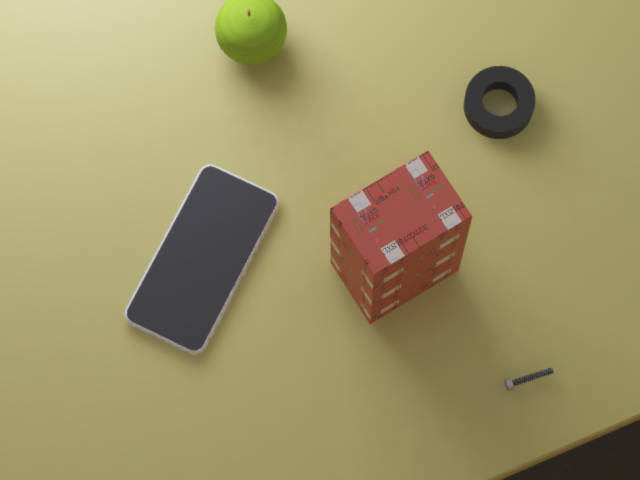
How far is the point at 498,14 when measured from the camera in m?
1.578

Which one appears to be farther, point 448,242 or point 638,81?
point 638,81

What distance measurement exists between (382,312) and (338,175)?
0.134m

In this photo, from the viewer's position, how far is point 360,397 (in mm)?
1483

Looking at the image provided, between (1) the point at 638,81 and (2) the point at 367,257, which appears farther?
(1) the point at 638,81

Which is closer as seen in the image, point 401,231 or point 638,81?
point 401,231

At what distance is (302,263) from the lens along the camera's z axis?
59.68 inches

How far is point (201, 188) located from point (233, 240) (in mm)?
55

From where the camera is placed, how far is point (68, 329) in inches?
59.13

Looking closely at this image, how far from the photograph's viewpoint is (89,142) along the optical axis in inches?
60.96

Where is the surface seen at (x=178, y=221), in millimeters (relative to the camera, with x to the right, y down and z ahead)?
(-123, -16, 1519)

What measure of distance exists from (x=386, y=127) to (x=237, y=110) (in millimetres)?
133

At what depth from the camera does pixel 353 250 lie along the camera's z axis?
4.479 ft

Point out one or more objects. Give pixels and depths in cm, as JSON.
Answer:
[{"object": "box", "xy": [398, 236], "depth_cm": 135.1}, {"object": "bolt", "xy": [526, 378], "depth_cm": 147.8}]

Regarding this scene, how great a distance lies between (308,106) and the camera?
1556 mm

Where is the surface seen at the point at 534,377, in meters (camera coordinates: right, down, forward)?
(0.181, 0.116, 1.479)

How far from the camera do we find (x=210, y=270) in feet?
4.943

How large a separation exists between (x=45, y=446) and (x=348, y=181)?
34.6 centimetres
